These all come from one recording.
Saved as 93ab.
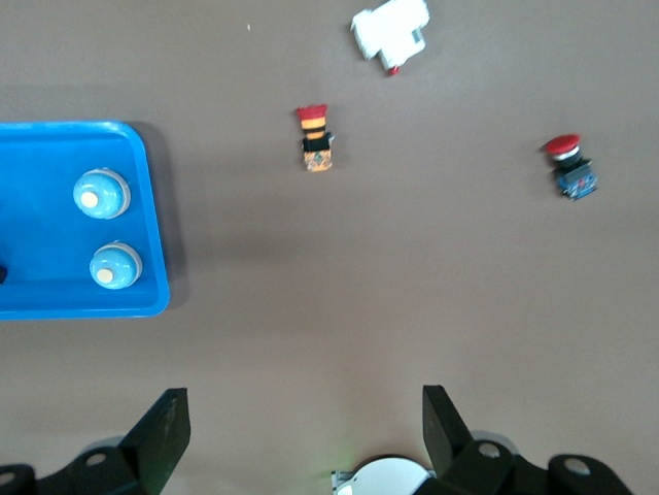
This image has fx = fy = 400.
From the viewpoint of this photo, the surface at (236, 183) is 0.527 meters away.
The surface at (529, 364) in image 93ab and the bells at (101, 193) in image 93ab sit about 0.662 meters from each other.
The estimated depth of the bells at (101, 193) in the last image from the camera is 0.491 meters.
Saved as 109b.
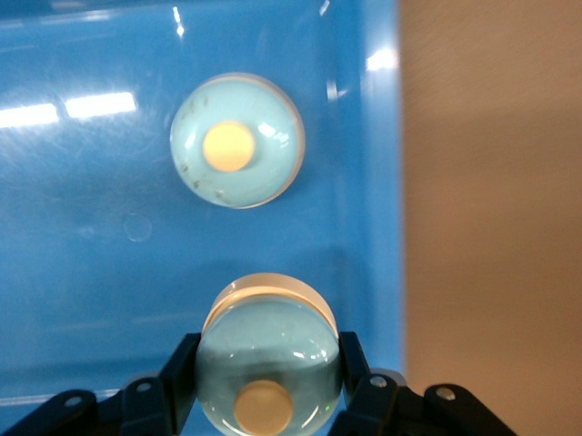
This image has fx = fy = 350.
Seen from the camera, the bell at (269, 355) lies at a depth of 0.126 meters.
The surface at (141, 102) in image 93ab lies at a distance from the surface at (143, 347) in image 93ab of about 0.360 meters.
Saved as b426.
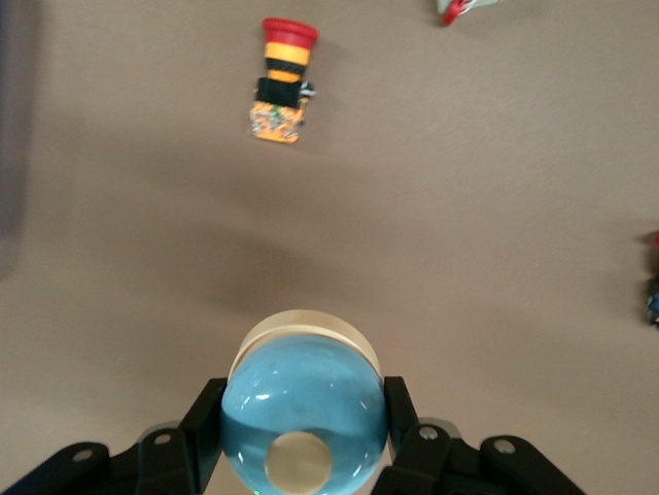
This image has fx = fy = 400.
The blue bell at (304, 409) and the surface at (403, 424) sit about 0.030 meters from each other.
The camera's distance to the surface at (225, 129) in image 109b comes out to 0.141 meters.
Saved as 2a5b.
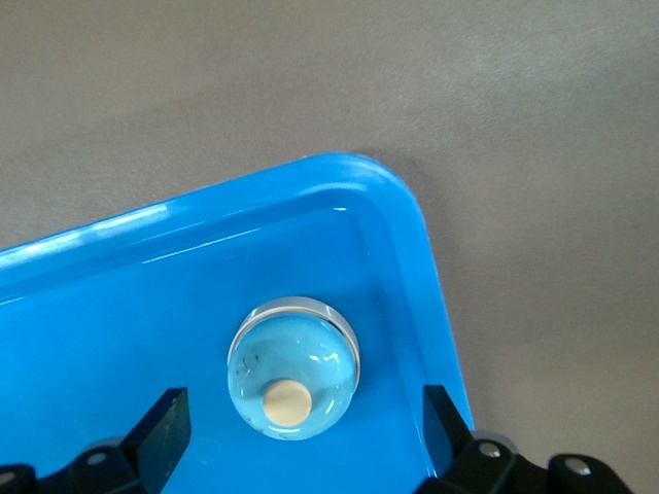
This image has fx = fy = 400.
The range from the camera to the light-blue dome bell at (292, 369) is 0.164 meters.
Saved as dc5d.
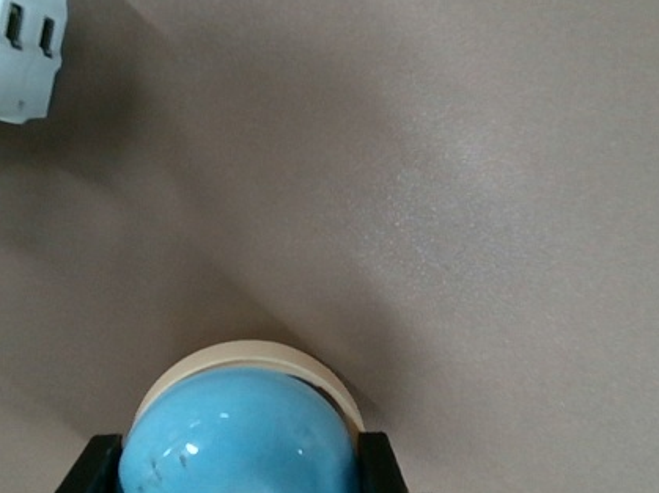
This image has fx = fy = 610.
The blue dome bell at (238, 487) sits 0.126 meters from the camera.
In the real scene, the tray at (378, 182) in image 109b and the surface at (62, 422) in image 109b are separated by 0.141 meters, point to point.
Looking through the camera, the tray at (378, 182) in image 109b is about 0.160 meters away.
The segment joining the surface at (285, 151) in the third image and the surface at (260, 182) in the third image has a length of 0.032 meters.
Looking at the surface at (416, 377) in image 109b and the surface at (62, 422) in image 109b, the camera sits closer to the surface at (62, 422) in image 109b.
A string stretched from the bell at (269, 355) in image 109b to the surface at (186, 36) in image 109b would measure 0.153 meters.
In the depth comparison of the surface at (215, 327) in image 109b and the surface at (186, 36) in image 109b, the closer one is the surface at (215, 327) in image 109b.
